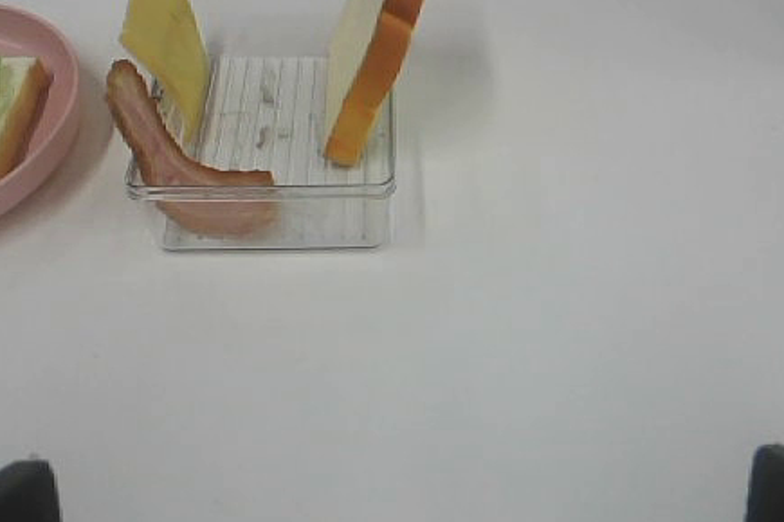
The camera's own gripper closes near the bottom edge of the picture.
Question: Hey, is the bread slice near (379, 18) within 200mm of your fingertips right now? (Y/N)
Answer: N

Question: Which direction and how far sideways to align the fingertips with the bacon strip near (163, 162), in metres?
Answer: Left by 0.110m

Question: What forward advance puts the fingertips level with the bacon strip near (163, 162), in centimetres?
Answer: 34.7cm

